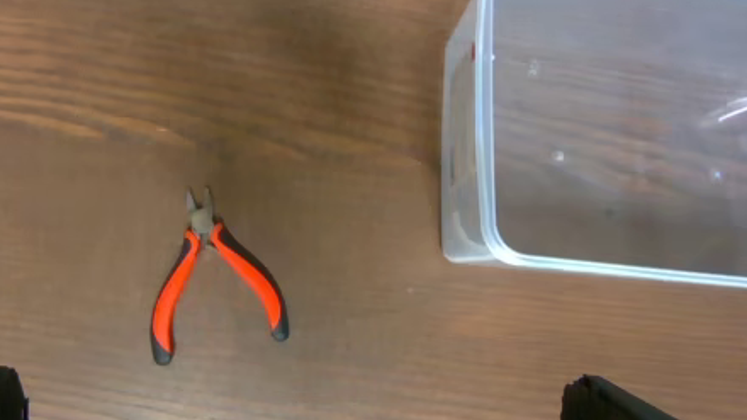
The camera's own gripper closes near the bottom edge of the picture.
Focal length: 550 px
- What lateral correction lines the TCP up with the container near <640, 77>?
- 25.8 cm to the right.
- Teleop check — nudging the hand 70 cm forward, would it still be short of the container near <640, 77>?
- No.
